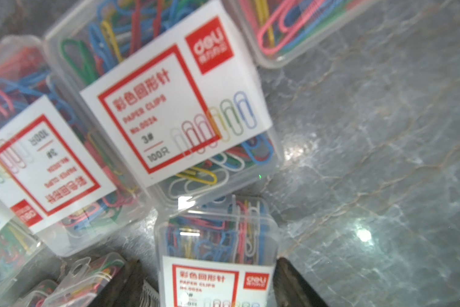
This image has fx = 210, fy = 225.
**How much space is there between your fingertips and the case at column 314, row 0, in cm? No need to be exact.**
Distance is 10 centimetres.

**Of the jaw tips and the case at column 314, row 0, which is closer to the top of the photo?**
The case at column 314, row 0 is closer to the top edge than the jaw tips.

